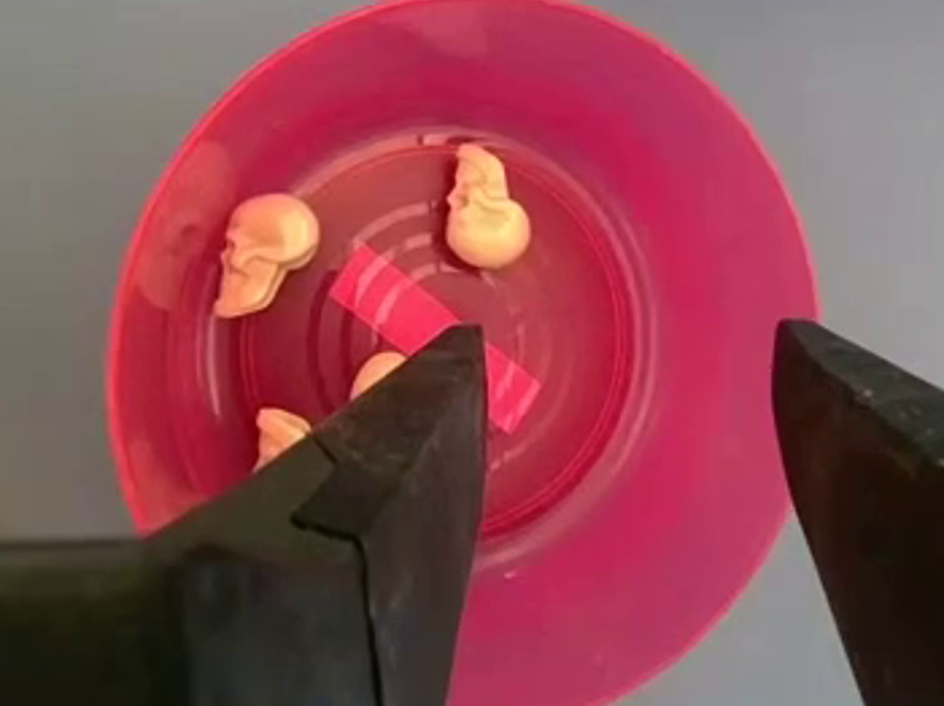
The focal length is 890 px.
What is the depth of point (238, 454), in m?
0.162
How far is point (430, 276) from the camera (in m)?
0.178
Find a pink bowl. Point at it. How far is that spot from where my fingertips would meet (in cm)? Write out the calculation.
Where the fingertips would meet: pixel (635, 381), depth ≈ 10.9 cm
Pink bowl: pixel (710, 176), depth ≈ 16.7 cm
Ahead = object depth - fingertip depth = 16.7 - 10.9 = 5.8 cm
Right of the fingertips ≈ 2.0 cm
Down from the fingertips ≈ -2.9 cm
Total distance = sqrt(ahead^2 + right^2 + down^2) = sqrt(5.8^2 + 2.0^2 + (-2.9)^2) = 6.8 cm
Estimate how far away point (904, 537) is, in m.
0.075
